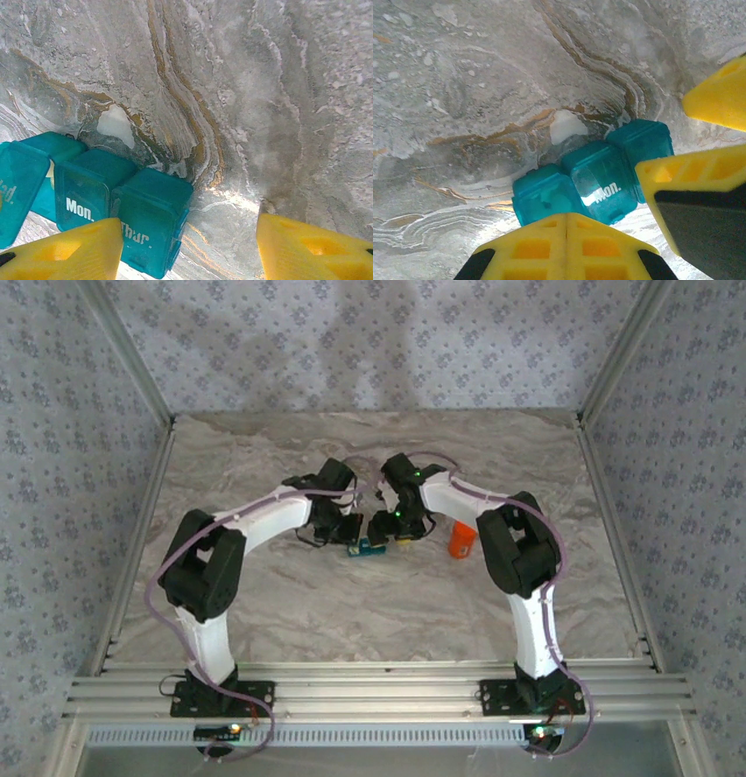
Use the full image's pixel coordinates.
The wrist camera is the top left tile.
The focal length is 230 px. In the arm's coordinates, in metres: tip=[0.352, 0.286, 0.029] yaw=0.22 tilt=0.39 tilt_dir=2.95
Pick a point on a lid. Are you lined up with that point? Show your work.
Lid: pixel (17, 187)
Where the gripper would land: (189, 226)
Gap right in the picture ≈ -0.069 m
Gap up in the picture ≈ 0.017 m
Picture right, in the arm's axes = (cos(yaw), sin(yaw)) = (cos(0.22), sin(0.22)) = (0.976, 0.218)
Picture up, in the arm's axes = (-sin(yaw), cos(yaw)) = (-0.218, 0.976)
Move = gap right * picture right + gap up * picture up = -0.069 * (0.976, 0.218) + 0.017 * (-0.218, 0.976) = (-0.071, 0.002) m
Goal = tip + move = (0.352, 0.286) + (-0.071, 0.002) = (0.281, 0.288) m
Length of the move = sqrt((-0.071)^2 + 0.002^2) = 0.071 m
Lined up (within 0.02 m)? 0.071 >= 0.02, so no
